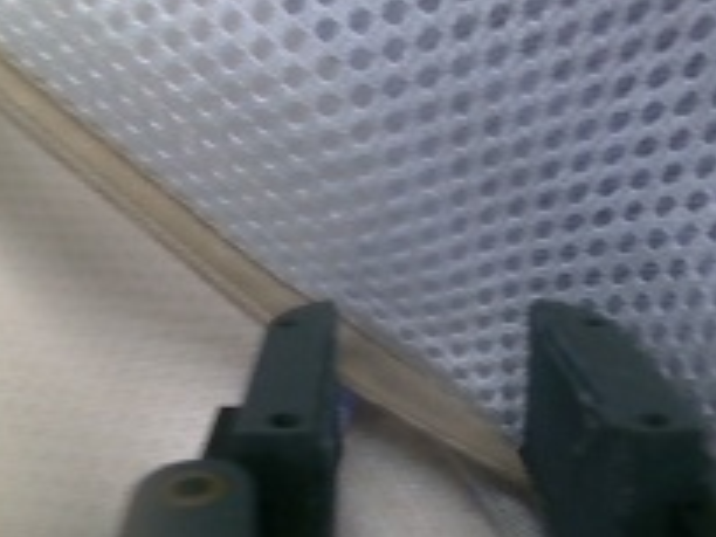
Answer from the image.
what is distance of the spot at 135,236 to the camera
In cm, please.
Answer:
14.5
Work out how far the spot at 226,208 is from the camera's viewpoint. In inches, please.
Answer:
5.2
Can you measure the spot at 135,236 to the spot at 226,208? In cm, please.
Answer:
2.4
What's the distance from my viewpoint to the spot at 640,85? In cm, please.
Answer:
9.3
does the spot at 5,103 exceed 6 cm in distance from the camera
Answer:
yes
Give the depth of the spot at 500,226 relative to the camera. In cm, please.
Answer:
11.0
